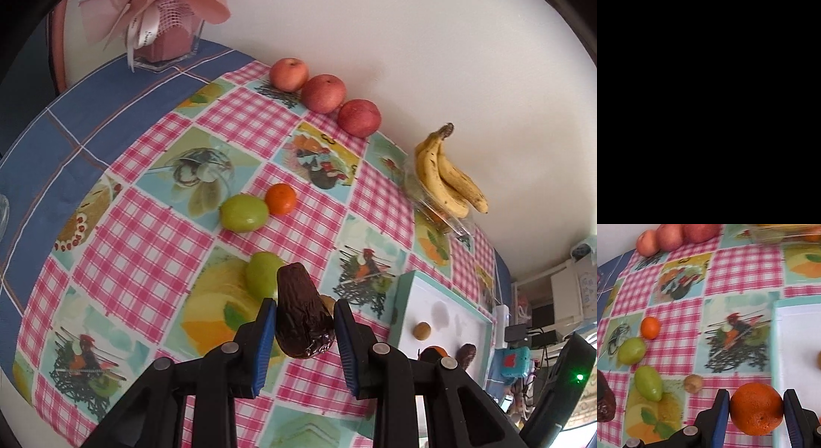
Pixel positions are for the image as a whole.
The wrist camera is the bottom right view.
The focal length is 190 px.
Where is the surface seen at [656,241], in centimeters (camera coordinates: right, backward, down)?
(-13.5, -41.0, -22.1)

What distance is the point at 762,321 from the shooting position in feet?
0.790

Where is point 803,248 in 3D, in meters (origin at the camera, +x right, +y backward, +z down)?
(0.150, -0.270, -0.150)

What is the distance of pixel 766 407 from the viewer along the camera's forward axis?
102mm

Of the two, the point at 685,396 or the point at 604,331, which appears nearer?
the point at 685,396

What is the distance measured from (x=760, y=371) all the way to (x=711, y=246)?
0.919 ft

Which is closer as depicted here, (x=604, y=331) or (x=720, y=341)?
(x=720, y=341)

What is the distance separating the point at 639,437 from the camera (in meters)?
0.240

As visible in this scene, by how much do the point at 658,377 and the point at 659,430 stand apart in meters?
0.073

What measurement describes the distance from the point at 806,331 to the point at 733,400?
0.143 metres

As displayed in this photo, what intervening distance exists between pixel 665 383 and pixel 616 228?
51.2 centimetres

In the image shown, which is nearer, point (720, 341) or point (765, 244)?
point (720, 341)

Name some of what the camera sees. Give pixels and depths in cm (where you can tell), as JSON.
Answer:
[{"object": "clear plastic box", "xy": [799, 232]}, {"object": "brown nut-like fruit", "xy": [693, 383], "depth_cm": 21.9}, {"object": "white tray", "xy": [775, 380], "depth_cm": 17.4}]

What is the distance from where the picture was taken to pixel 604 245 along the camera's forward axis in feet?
1.784

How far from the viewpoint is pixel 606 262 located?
1.982 feet

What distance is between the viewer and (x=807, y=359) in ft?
0.629

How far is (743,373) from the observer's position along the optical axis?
0.220m

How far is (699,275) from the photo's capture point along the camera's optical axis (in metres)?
0.326
